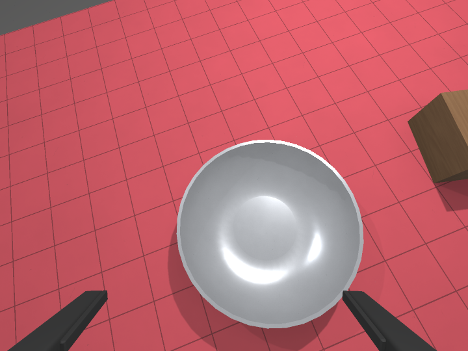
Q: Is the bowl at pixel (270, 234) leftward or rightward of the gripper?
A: Right
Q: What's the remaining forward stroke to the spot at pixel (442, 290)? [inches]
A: About 4.0 inches
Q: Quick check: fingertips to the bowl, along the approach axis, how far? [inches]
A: About 5.3 inches
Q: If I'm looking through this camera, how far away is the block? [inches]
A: About 9.0 inches
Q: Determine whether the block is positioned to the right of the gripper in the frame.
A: Yes
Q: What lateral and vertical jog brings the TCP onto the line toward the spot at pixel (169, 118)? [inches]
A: Left: 2.9 inches, up: 3.6 inches
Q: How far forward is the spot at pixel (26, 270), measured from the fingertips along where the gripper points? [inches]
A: About 5.5 inches
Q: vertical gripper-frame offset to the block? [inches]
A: Up: 2.7 inches
